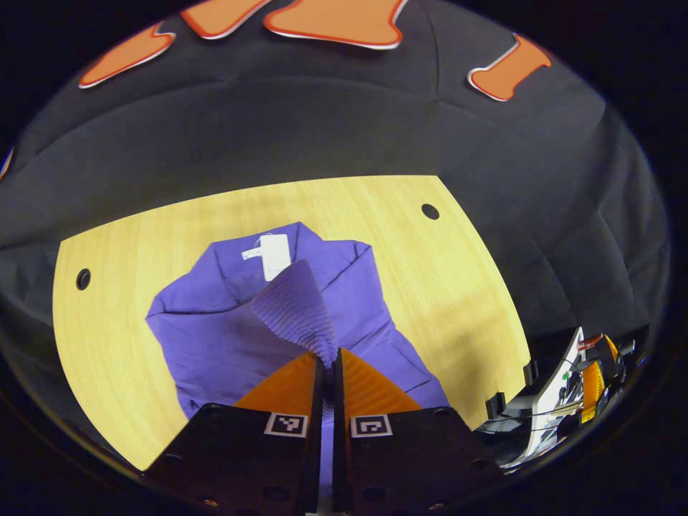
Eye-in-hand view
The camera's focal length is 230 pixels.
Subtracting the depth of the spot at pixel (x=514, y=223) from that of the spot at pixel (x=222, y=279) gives -8.5 inches.
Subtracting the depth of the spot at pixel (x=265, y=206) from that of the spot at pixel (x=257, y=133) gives -5.2 inches.
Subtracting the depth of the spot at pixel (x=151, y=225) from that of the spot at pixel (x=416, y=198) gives 7.8 inches.
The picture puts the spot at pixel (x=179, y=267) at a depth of 13.0 inches.
